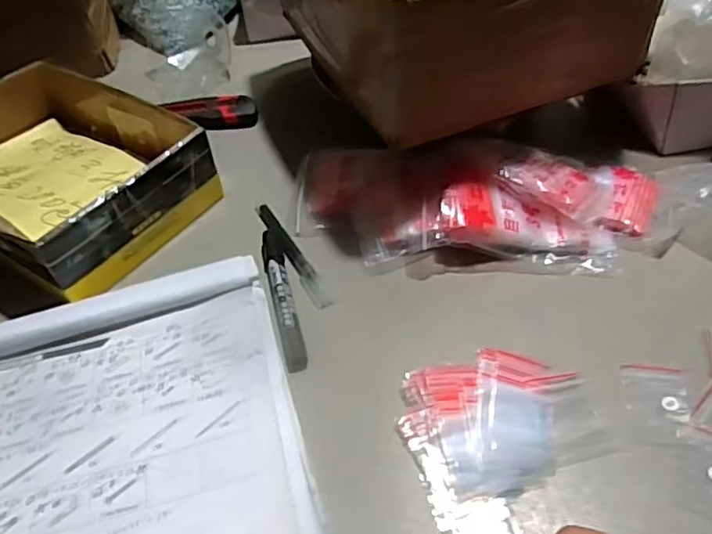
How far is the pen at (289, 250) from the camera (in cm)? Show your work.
Edge pixels: (262, 204), (327, 307)
Physical size parallel to the image plane ~ 10.3 cm
Apparent size = sqrt((327 - 262)**2 + (307 - 204)**2) = 122 px
Focal length ~ 620 px
Depth = focal length * physical size / apparent size = 620 * 10.3 / 122 = 52.3 cm
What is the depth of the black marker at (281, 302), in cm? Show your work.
Edge pixels: (267, 229), (298, 371)
Physical size parallel to the image plane ~ 11.4 cm
Apparent size = sqrt((298 - 267)**2 + (371 - 229)**2) = 145 px
Depth = focal length * physical size / apparent size = 620 * 11.4 / 145 = 48.7 cm
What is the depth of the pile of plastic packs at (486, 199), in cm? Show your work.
Edge pixels: (295, 216), (677, 230)
Physical size parallel to the image plane ~ 32.0 cm
Apparent size = sqrt((677 - 295)**2 + (230 - 216)**2) = 382 px
Depth = focal length * physical size / apparent size = 620 * 32.0 / 382 = 51.9 cm
